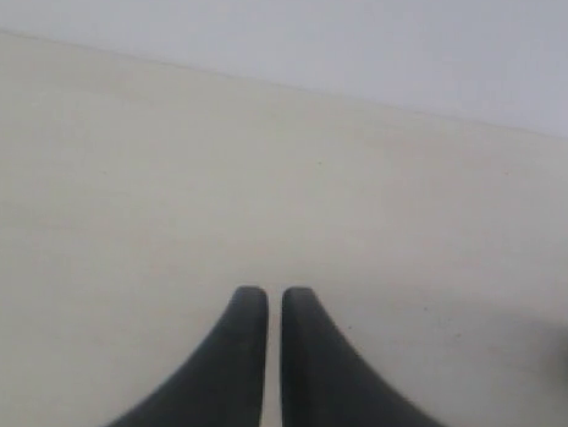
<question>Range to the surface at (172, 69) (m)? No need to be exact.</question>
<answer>Roughly 0.67 m</answer>
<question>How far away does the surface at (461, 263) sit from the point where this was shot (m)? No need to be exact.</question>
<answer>Roughly 0.47 m</answer>
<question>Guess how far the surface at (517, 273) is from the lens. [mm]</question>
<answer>Roughly 473 mm</answer>
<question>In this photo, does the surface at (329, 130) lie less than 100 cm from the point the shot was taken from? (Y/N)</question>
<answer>Y</answer>
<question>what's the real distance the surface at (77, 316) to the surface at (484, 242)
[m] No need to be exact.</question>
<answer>Roughly 0.32 m</answer>
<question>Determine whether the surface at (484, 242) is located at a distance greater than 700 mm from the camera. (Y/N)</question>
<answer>N</answer>
